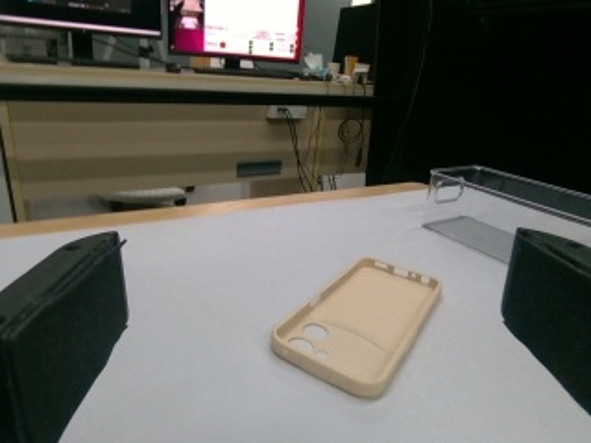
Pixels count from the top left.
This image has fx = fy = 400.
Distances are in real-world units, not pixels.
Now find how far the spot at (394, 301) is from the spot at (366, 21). about 209.1 centimeters
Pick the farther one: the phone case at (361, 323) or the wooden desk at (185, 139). the wooden desk
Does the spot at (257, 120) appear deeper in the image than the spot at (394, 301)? yes
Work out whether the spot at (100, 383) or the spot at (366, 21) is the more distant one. the spot at (366, 21)
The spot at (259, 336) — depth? about 28.1 centimeters
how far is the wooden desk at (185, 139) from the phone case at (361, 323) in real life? about 131.8 centimeters
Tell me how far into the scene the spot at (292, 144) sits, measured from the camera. about 172.2 centimeters
